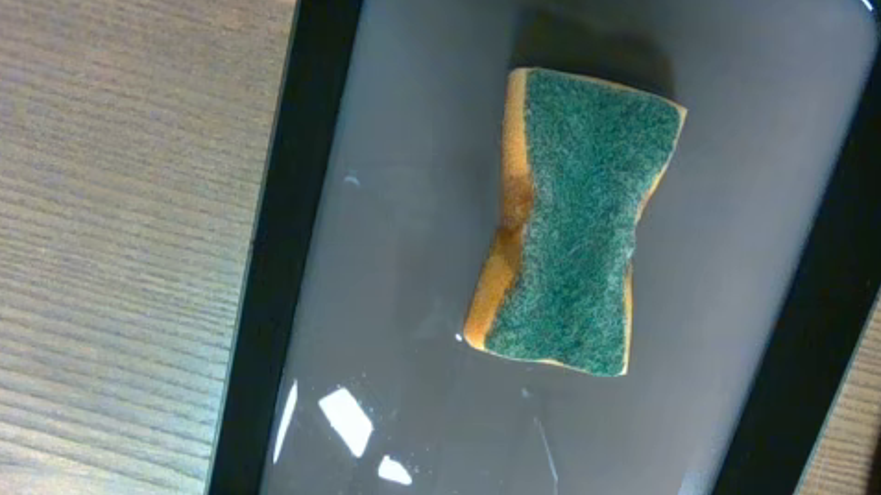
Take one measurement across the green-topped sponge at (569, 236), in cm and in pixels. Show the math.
Real size ≈ 8.8 cm
Edges: (545, 362), (601, 79)
Size in the image = √((601 - 545)² + (362 - 79)²) = 288 px
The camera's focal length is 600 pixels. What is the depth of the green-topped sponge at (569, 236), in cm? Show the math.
Distance = focal length · real size / size in the image = 600 · 8.8 / 288 = 18.3 cm
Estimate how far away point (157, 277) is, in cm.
21.0
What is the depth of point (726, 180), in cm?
21.3
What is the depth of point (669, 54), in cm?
20.2
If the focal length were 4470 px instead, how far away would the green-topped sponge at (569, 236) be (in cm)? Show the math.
Distance = focal length · real size / size in the image = 4470 · 8.8 / 288 = 136.6 cm
